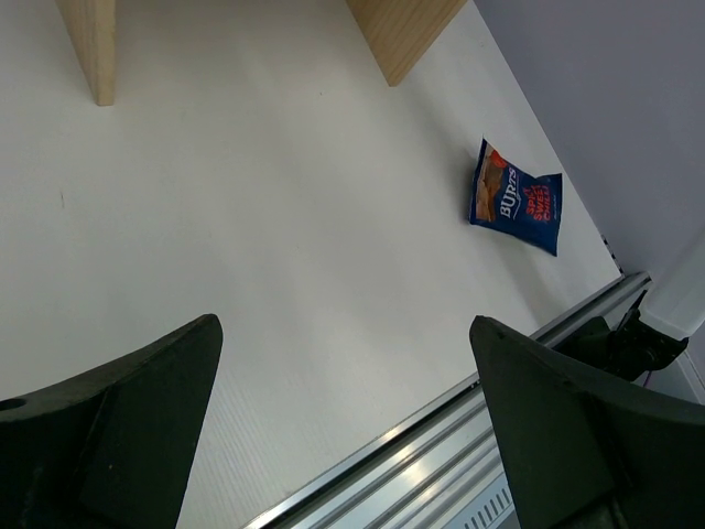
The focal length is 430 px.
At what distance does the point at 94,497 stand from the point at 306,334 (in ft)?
1.187

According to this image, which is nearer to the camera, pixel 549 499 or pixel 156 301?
pixel 549 499

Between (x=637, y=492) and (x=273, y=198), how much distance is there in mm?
439

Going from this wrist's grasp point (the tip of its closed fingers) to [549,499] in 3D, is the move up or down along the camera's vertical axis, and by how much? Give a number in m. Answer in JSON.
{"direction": "down", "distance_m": 0.031}

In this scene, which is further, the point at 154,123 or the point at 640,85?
the point at 640,85

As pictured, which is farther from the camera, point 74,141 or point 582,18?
point 582,18

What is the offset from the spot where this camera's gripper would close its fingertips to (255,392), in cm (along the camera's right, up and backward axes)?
(-8.9, -9.5, -24.4)

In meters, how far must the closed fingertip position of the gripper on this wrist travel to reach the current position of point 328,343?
0.302

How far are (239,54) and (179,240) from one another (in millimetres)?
256

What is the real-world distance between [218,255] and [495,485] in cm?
39.8

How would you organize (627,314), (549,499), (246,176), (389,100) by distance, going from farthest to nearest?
(389,100)
(627,314)
(246,176)
(549,499)

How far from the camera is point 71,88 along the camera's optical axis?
0.403 m

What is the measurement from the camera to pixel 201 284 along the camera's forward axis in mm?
401

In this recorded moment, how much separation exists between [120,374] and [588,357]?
2.009 ft

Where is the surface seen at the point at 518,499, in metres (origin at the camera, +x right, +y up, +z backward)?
(0.042, -0.060, -0.109)

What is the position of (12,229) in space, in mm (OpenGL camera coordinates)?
(-276, 31, -344)

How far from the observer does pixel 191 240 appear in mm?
411

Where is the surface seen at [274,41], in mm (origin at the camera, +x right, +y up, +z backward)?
(-102, 291, -546)

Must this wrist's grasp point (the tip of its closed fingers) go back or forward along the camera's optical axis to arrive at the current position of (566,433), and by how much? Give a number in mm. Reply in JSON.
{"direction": "back", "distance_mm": 64}

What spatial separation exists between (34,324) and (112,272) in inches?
2.69

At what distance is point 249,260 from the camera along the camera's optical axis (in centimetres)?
43.3

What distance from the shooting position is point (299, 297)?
1.460 feet

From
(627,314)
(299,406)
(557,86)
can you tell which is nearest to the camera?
(299,406)

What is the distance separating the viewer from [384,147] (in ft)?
1.899

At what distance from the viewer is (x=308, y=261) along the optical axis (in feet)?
1.524

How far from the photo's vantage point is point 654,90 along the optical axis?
2.326ft

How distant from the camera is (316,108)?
1.779 feet
